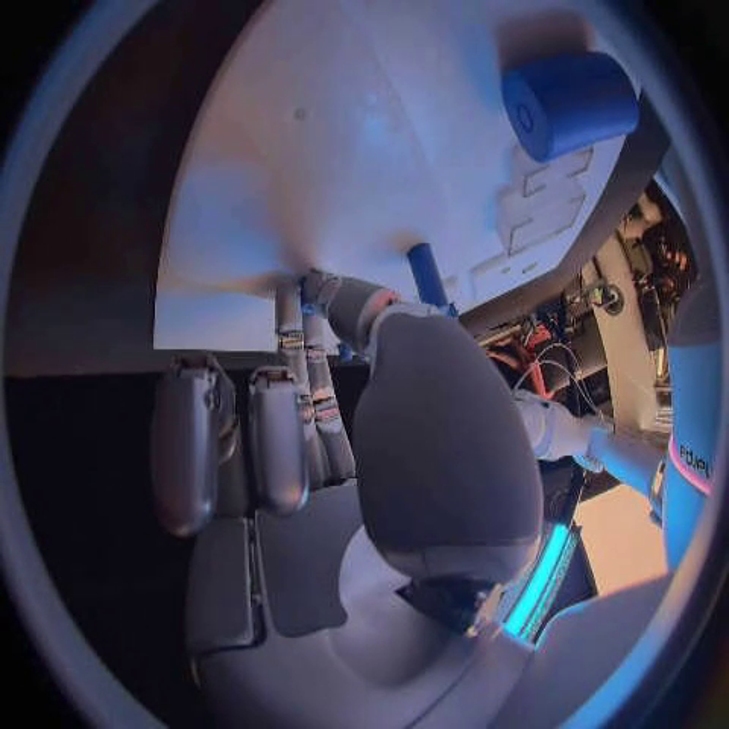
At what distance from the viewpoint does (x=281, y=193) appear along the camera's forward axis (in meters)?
0.073

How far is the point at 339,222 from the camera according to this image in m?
0.100

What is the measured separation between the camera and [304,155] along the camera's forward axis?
62 millimetres

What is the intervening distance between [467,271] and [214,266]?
217 mm

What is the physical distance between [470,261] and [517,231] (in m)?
0.068

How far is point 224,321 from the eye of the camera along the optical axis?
0.143 metres

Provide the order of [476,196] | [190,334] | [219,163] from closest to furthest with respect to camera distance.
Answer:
[219,163] → [476,196] → [190,334]

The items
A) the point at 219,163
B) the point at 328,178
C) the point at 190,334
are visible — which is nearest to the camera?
the point at 219,163

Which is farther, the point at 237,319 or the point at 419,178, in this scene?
the point at 237,319

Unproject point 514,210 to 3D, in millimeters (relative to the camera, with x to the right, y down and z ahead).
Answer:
(104, -82, 98)

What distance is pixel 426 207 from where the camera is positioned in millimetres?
103

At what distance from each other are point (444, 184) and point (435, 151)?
22 mm

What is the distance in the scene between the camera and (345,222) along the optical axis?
101 millimetres

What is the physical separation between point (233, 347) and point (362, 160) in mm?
185

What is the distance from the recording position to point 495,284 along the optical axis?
23.1 cm

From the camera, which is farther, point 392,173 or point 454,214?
point 454,214

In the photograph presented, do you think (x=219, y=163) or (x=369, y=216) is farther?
(x=369, y=216)

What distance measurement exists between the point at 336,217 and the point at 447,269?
0.127 meters

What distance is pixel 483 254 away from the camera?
0.164 metres

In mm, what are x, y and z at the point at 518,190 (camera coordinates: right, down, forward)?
(102, -88, 88)

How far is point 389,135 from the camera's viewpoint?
0.205 ft

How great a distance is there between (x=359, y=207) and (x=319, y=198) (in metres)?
0.022

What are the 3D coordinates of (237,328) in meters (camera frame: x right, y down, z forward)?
(-0.108, -0.025, 0.162)
